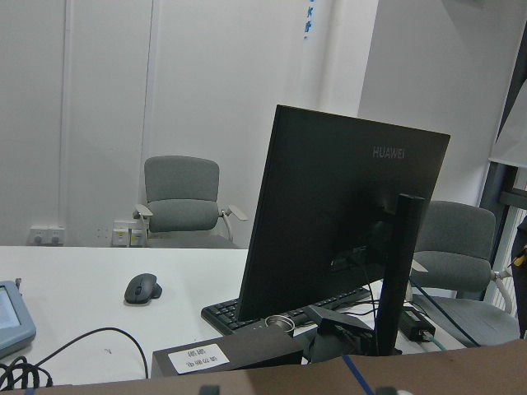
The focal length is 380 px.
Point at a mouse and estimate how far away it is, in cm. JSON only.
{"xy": [143, 288], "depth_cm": 83.4}
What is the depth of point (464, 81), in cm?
203.5
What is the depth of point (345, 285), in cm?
69.6
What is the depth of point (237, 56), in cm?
227.6
